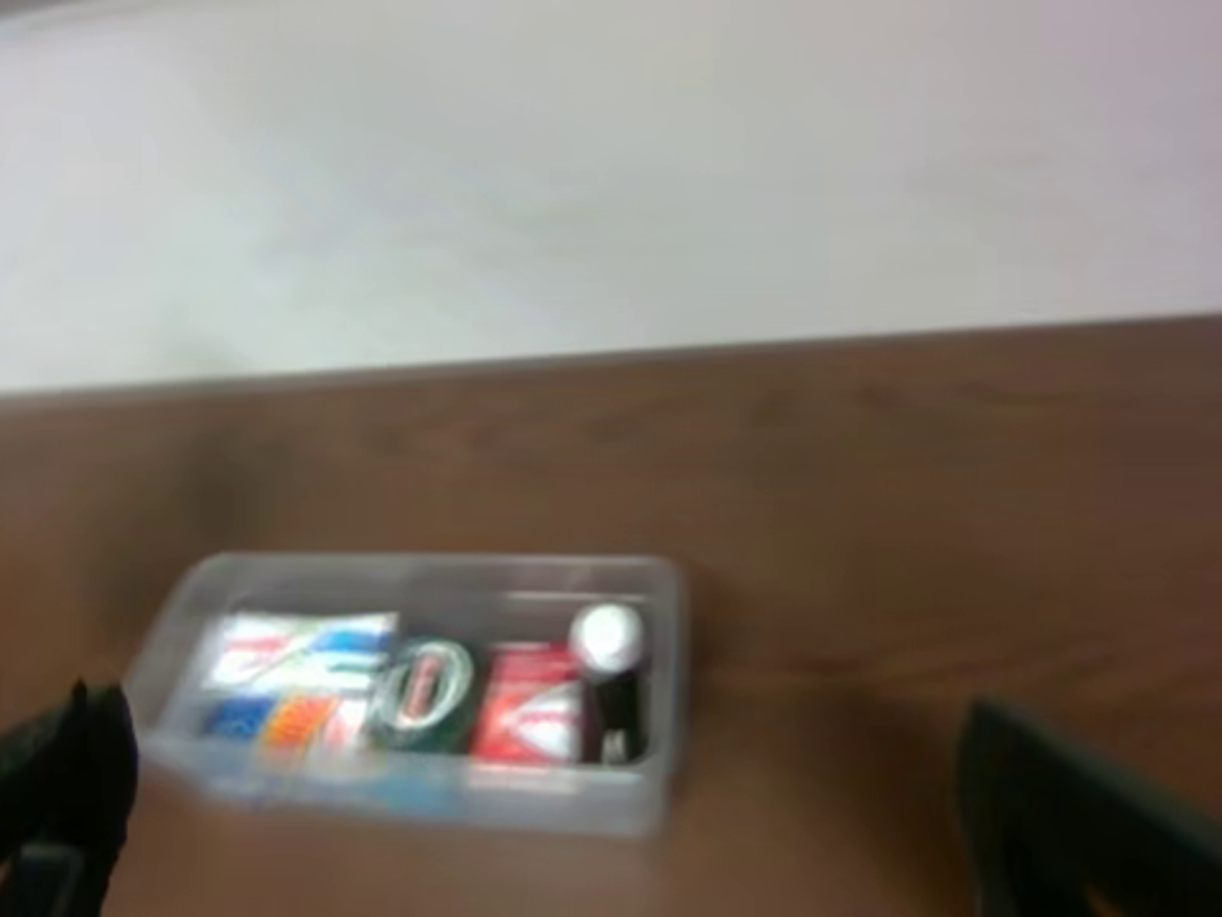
How must the white cap at column 609, row 638 translate in the camera frame (left/right, up/down, forward/back) to arrive where the container at column 484, row 599 is?
left 7.0 cm, up 0.3 cm and forward 9.4 cm
In terms of width, is the white cap at column 609, row 638 larger than 4.7 cm? (yes/no)
no
